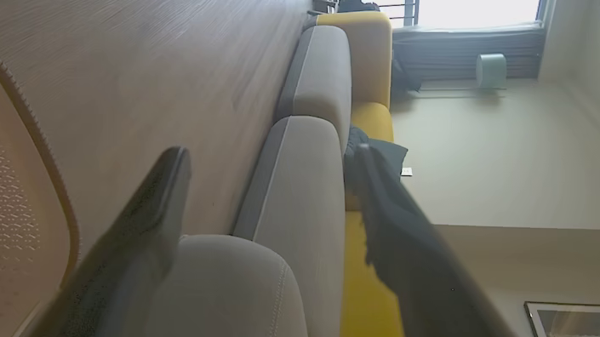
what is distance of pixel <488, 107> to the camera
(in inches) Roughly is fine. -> 139
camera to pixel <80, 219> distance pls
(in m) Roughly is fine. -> 0.70
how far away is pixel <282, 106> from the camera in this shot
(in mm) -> 2051
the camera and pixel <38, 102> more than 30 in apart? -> no
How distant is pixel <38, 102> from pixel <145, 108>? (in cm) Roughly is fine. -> 30
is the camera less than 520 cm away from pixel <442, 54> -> yes
